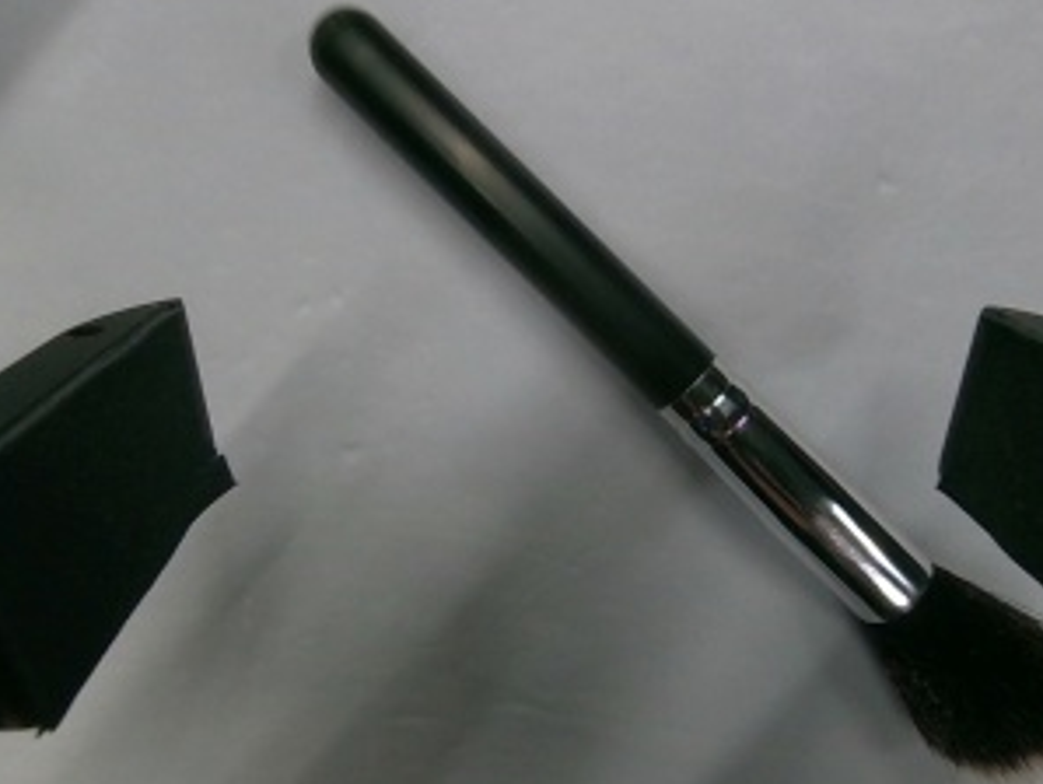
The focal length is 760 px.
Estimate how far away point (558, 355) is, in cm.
12.0
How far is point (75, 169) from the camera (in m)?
0.117
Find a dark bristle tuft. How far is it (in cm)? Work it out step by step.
Location: (981, 666)
Edges: (918, 725), (1040, 626)
Size in pixels = sqrt((1040 - 918)^2 + (725 - 626)^2) = 157 px
True size: about 2.5 cm
Distance from the camera = focal length * true size / size in pixels = 760 * 2.5 / 157 = 12.1 cm
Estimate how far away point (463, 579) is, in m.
0.122
